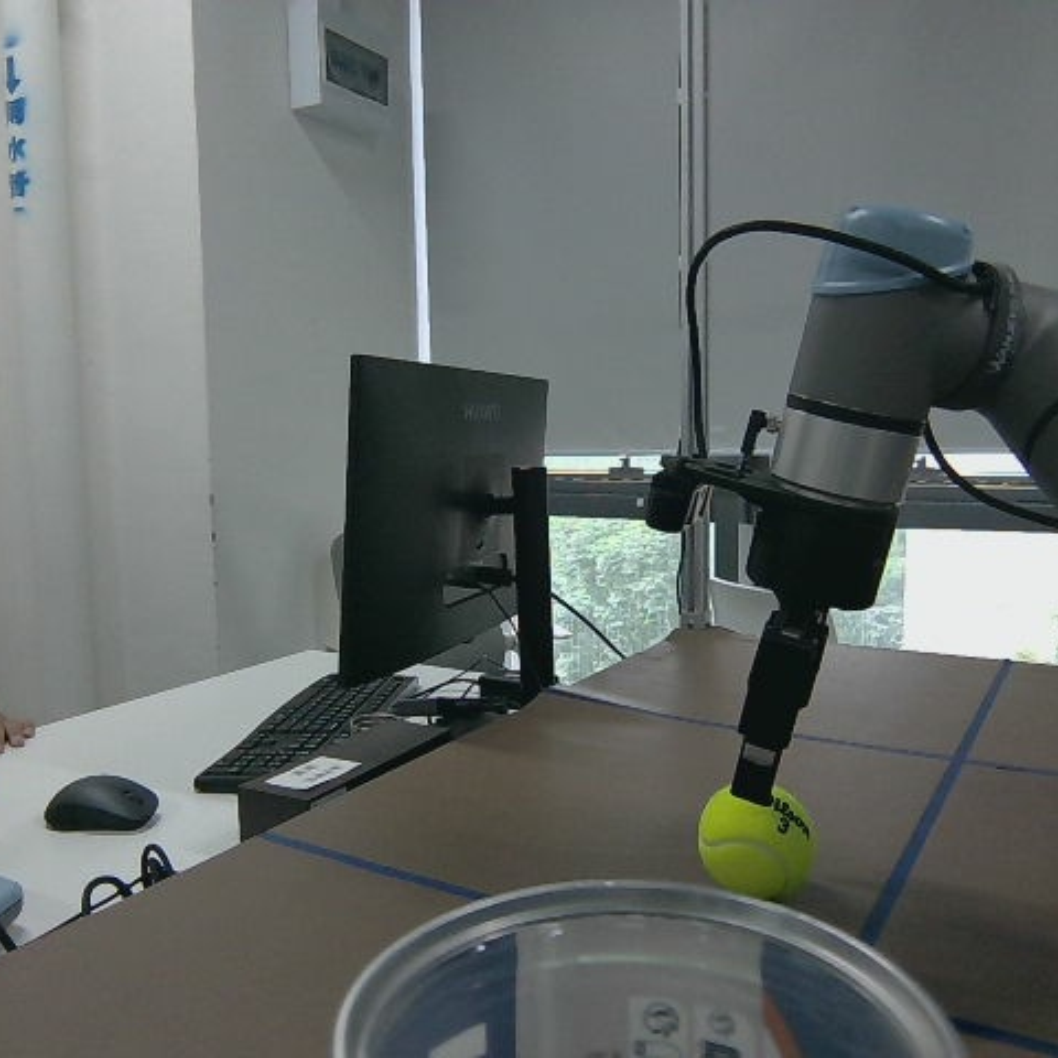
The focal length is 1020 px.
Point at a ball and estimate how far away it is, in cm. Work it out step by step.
Pixel: (754, 847)
Opposite edges: (699, 844), (816, 844)
Apparent size = 816 − 699 = 117 px
True size ≈ 6.7 cm
Depth = focal length × true size / apparent size = 1020 × 6.7 / 117 = 58.4 cm
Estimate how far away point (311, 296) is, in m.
2.496
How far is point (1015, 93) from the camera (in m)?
2.241
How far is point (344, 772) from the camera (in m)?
0.937
